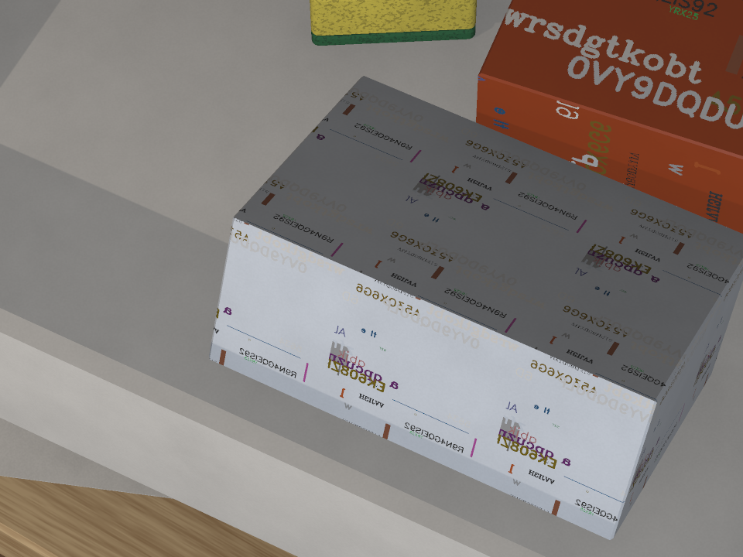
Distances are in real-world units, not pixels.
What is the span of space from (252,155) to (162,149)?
0.035 m

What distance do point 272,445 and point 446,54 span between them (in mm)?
230

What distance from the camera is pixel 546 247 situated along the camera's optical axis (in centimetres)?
92.5

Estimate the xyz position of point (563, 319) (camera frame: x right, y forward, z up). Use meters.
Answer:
(0.064, 0.896, -0.014)

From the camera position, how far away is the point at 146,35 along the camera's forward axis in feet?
3.504

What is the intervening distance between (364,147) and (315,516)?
0.134m

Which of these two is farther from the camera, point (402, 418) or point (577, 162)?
point (577, 162)

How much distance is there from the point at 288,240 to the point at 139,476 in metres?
0.120

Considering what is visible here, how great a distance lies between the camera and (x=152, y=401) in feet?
2.969

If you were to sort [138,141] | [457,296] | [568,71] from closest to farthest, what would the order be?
[457,296] → [568,71] → [138,141]

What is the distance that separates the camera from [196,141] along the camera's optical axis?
3.421 feet

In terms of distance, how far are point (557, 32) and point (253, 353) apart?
162mm

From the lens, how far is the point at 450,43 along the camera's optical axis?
3.494 ft

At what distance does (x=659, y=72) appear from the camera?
3.150ft

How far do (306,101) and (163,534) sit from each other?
0.191 meters

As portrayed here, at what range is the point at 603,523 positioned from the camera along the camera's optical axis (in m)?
0.910

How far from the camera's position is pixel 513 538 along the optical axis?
0.957m

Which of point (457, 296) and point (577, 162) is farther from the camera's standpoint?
point (577, 162)

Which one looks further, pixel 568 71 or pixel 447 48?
pixel 447 48

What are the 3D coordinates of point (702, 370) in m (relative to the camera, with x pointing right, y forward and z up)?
(0.119, 0.956, -0.033)

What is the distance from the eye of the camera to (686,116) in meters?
0.950

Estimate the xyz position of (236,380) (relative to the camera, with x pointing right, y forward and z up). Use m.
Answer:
(-0.050, 0.990, -0.038)

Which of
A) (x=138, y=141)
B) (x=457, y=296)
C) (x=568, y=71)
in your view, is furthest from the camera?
(x=138, y=141)
